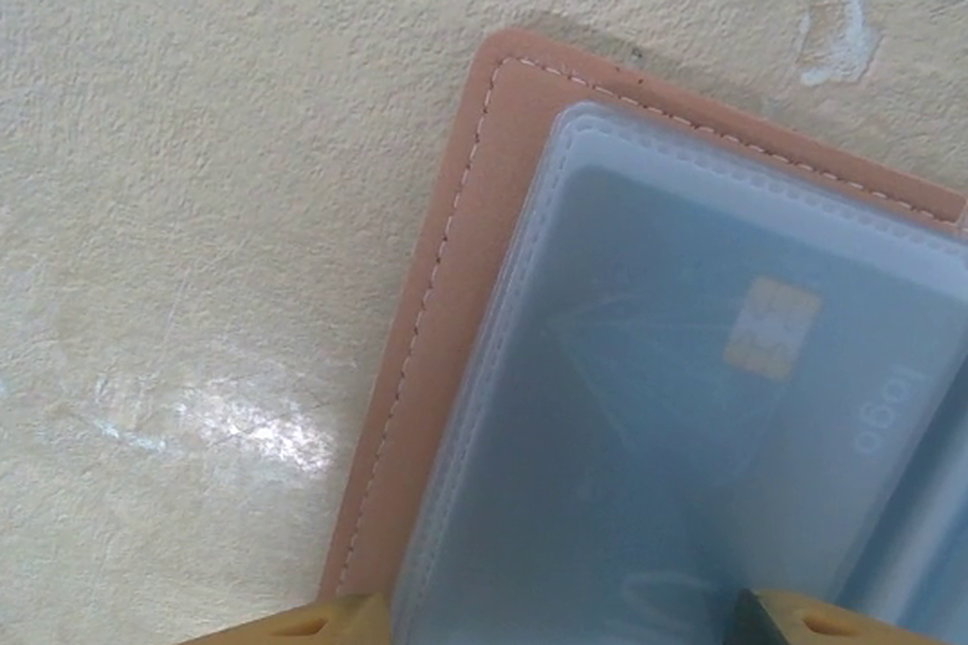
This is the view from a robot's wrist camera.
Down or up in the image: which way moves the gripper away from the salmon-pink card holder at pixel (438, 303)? down
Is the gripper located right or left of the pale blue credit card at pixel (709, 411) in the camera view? left
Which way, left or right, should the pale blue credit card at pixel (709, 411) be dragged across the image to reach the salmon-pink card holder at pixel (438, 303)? left
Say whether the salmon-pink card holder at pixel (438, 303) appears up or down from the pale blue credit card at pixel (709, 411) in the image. up
